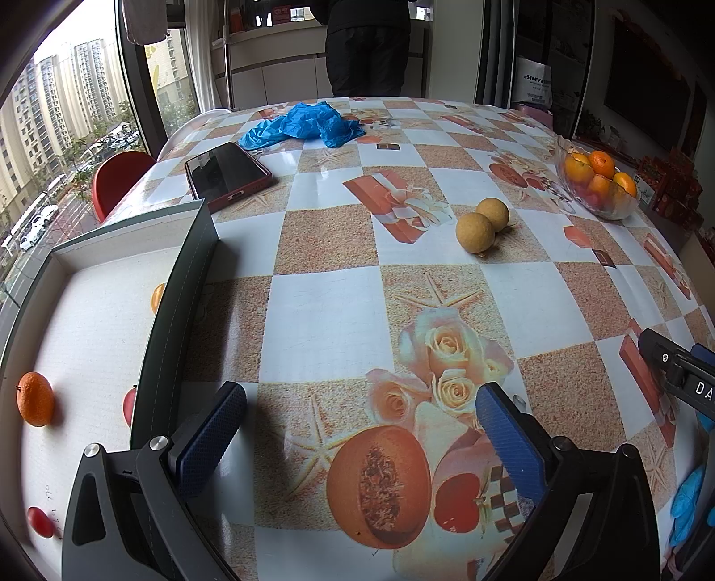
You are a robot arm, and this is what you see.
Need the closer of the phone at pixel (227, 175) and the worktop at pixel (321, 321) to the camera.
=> That would be the worktop.
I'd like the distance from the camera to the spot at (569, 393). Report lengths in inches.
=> 4.2 inches or so.
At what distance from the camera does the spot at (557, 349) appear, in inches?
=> I'd estimate 4.8 inches.
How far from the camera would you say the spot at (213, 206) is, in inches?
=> The camera is 7.9 inches from the spot at (213, 206).
